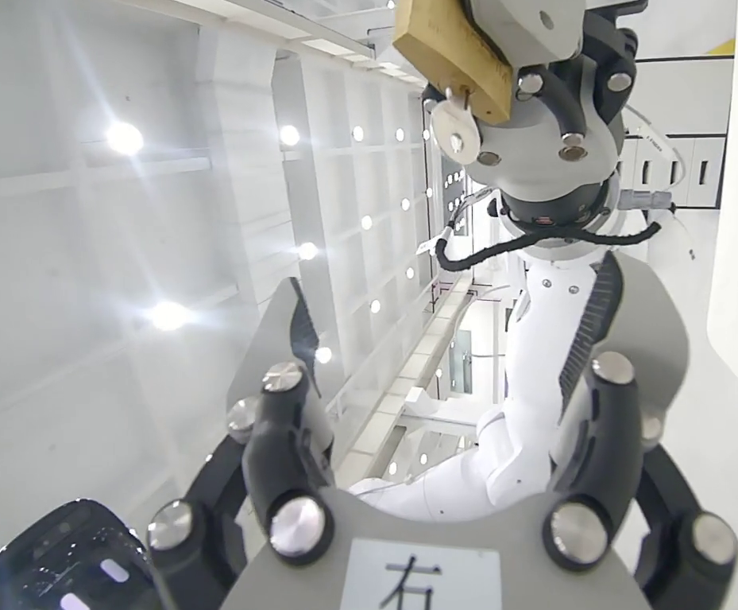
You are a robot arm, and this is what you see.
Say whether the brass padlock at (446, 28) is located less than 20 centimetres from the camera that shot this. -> Yes.
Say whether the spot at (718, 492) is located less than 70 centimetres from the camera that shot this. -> No.
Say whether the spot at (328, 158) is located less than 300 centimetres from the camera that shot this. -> No.
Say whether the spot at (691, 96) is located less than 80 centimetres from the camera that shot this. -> No.
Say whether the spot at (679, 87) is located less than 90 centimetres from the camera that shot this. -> No.
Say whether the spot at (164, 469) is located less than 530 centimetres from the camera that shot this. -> Yes.
